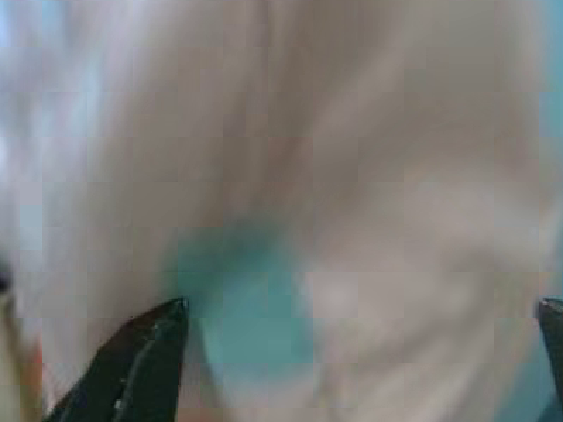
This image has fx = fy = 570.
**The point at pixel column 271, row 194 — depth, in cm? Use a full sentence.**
The range from the camera to the point at pixel column 271, row 194 is 10.4 cm.

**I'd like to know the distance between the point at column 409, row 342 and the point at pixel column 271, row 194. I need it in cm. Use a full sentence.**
The 3D distance between the point at column 409, row 342 and the point at pixel column 271, row 194 comes to 4.9 cm.

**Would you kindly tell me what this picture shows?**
It shows a blurry close-up of a pale, softly creased surface with a teal patch, seen between the dark tips of a gripper.

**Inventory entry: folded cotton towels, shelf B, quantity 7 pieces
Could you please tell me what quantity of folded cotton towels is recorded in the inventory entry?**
The entry records 7 pieces.

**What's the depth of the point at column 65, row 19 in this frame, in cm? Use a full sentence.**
The distance from the camera to the point at column 65, row 19 is 8.9 cm.

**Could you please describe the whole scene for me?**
The photo is very blurry and is mostly filled by a pale, beige-pink surface with soft folds, which looks like fabric. A teal patch sits near the lower middle, and there is more blue-green along the right side. Dark gripper tips reach in at the lower left and right edges.

